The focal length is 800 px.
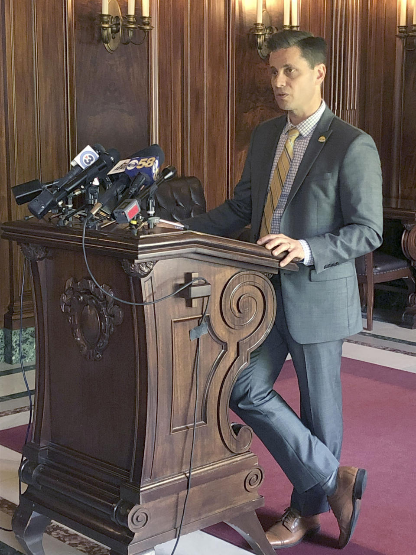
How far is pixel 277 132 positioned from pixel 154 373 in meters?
1.12

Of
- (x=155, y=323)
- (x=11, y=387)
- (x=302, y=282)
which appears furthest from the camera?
(x=11, y=387)

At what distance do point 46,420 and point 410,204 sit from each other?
196 inches

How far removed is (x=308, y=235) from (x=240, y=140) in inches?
147

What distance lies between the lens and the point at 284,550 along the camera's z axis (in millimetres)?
2814

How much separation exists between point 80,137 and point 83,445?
326 cm

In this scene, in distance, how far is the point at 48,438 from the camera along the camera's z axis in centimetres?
260

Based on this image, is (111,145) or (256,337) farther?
(111,145)

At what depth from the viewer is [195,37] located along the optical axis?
5922 mm

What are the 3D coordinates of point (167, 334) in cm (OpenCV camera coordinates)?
(-11, 16, 223)

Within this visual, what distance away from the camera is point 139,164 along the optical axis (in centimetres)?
230

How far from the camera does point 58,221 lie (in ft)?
7.74

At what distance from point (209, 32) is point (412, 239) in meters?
2.25

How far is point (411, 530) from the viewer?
2969 millimetres

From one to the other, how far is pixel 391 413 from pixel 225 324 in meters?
2.22

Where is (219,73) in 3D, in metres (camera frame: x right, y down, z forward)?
(0.08, -1.56, 6.10)

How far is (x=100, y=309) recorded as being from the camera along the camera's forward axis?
233 centimetres

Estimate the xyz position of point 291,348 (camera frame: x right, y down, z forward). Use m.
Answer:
(0.29, 0.25, 2.76)

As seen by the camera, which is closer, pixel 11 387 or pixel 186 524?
pixel 186 524

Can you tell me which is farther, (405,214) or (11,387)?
(405,214)

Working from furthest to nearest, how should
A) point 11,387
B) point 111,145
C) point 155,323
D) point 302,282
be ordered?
point 111,145 → point 11,387 → point 302,282 → point 155,323

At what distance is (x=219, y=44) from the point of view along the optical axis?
6.07m

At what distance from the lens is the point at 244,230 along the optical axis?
5492mm
